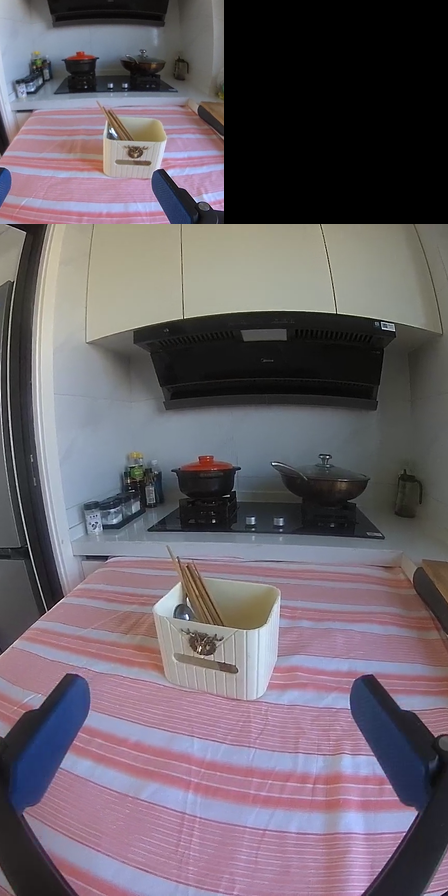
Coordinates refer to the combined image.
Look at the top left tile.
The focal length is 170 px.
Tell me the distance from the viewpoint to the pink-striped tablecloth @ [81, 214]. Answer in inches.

It's 12.7 inches away.

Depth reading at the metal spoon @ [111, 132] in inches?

18.8 inches.

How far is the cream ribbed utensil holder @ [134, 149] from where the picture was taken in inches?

15.5 inches, roughly.

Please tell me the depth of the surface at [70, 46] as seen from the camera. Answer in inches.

It's about 49.9 inches away.

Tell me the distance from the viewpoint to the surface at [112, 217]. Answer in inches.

The surface at [112, 217] sits about 12.6 inches away.

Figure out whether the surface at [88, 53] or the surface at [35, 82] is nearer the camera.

The surface at [35, 82].

